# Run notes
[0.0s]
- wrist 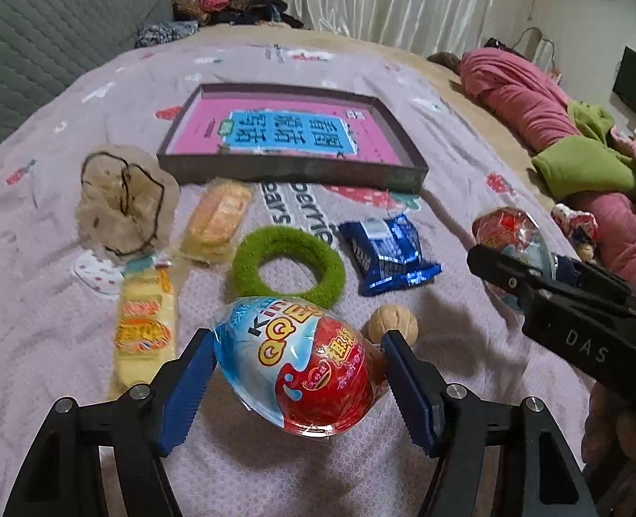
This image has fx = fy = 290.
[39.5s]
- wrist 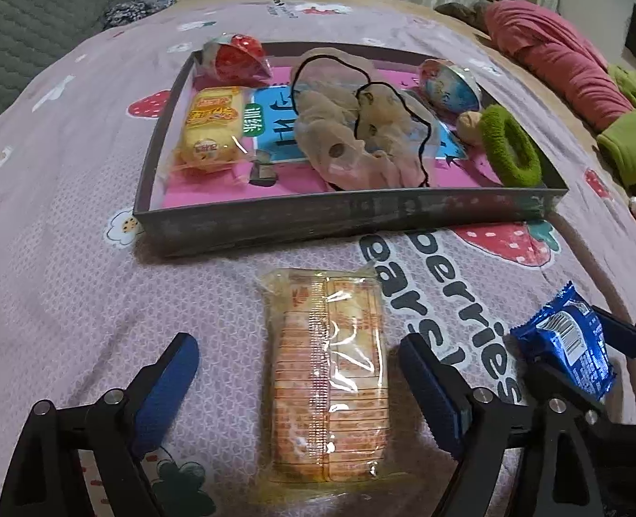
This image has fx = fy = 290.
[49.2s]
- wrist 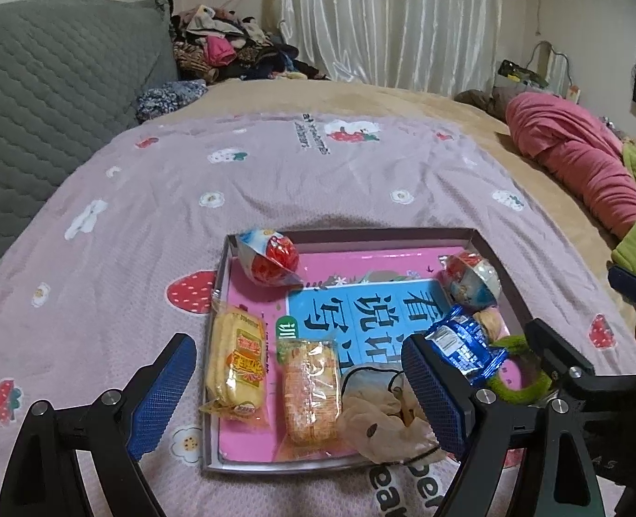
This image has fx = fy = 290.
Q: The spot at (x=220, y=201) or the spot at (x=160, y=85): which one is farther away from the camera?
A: The spot at (x=160, y=85).
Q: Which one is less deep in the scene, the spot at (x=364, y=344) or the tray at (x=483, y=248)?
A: The spot at (x=364, y=344).
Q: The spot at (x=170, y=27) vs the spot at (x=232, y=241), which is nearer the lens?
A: The spot at (x=232, y=241).
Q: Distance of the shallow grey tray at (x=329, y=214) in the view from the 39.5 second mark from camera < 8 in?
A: Yep.
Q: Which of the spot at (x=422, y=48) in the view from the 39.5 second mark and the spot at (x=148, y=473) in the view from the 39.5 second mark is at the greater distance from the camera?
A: The spot at (x=422, y=48) in the view from the 39.5 second mark.
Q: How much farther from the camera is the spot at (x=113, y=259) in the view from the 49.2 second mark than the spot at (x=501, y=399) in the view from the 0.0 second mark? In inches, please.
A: 4.6 in.
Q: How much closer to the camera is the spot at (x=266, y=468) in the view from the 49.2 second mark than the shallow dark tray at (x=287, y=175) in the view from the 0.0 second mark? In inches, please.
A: 5.3 in.
